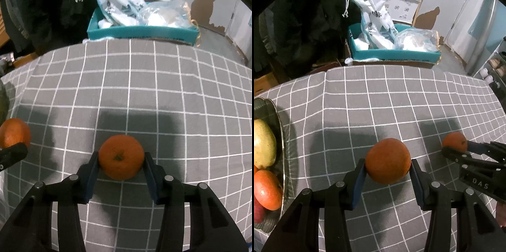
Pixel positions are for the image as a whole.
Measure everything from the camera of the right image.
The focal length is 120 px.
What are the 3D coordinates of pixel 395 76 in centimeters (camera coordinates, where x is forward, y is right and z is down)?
(23.5, 3.3, -10.6)

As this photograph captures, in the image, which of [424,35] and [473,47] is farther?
[473,47]

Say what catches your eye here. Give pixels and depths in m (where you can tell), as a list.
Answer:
- teal box [394,55]: 0.351 m
- dark green bowl [275,114]
- mango [260,143]
- grey checked tablecloth [388,101]: 0.219 m

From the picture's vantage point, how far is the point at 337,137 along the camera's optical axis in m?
0.164

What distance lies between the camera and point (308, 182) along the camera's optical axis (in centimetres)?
13.3

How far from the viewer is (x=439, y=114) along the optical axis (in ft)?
0.771

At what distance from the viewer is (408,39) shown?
36.6cm

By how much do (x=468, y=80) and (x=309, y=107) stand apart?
451mm

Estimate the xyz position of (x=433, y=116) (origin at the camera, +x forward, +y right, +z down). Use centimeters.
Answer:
(22.9, 11.1, -2.0)

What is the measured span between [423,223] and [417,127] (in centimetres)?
17.3

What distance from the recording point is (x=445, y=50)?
4.070 ft

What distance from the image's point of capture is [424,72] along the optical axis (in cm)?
24.7

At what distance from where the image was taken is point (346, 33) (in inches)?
14.47

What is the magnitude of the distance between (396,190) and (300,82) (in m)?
0.271

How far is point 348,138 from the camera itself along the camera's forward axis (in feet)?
0.554

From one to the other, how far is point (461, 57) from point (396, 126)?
1.775 m

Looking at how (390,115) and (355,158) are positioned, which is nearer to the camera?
(355,158)

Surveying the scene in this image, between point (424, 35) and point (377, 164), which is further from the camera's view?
point (424, 35)
